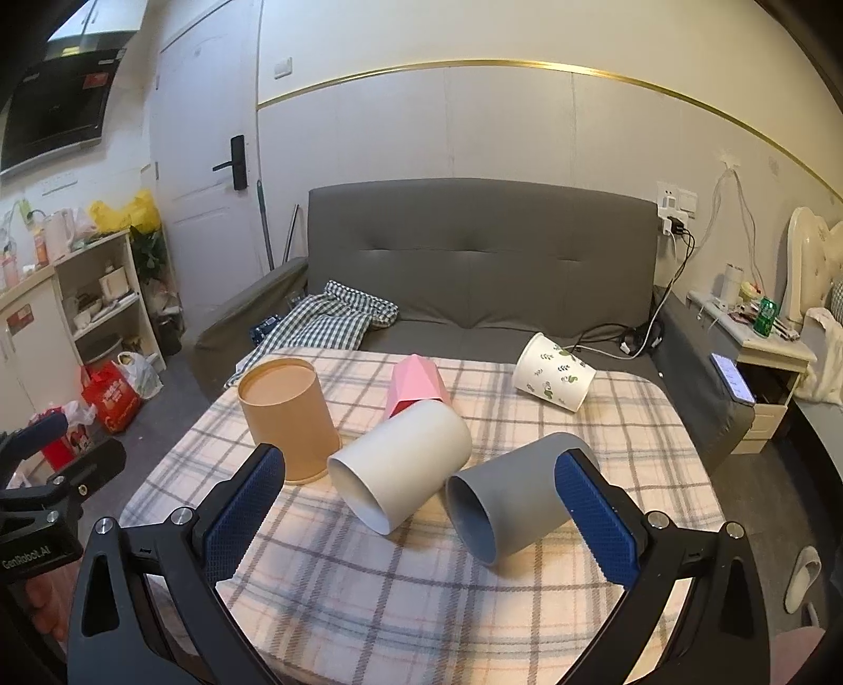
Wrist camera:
In this picture, how far from the camera is the plaid tablecloth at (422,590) in mm? Answer in JSON.
Answer: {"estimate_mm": 180}
So how far away from us is the white cup at (403,463) in this picture in mm? Answer in JSON.
Answer: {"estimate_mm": 212}
Please work out how wide the leaf-print paper cup at (554,370) is. In mm, please. Answer in JSON.
Answer: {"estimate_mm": 60}
